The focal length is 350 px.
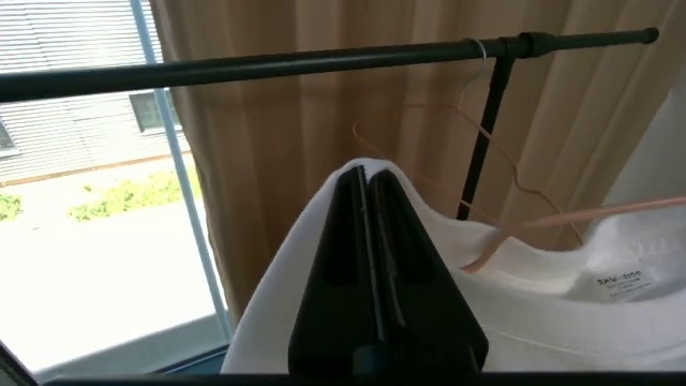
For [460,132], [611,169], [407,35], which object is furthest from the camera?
[611,169]

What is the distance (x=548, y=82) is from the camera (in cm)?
62.8

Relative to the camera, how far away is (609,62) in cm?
66.5

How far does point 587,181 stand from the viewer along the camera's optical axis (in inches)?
34.95

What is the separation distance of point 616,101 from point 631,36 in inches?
9.10

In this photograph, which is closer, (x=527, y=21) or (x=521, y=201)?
(x=527, y=21)

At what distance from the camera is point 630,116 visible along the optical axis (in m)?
0.80

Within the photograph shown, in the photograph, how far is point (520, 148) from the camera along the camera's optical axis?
72.1cm

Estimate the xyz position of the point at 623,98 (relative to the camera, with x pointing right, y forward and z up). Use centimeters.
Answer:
(60.7, 74.5, 20.8)

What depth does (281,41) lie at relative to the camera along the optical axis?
47.4 cm

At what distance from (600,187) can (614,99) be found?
28.5cm

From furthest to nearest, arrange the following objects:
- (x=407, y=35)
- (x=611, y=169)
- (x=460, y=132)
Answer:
(x=611, y=169) → (x=460, y=132) → (x=407, y=35)

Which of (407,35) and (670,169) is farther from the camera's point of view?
(670,169)

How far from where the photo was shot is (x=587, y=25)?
588 mm

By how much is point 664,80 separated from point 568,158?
9.98 inches

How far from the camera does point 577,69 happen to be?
2.097 feet

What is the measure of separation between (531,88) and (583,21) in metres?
0.12

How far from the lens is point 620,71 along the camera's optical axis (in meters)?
0.69

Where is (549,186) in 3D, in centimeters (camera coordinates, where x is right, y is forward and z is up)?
(50.5, 84.1, 2.2)

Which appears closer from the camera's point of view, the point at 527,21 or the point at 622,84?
the point at 527,21

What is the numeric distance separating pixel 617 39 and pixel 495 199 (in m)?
0.38

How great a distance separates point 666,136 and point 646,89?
0.507 ft

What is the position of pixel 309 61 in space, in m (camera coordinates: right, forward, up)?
(-0.035, 0.393, 0.150)
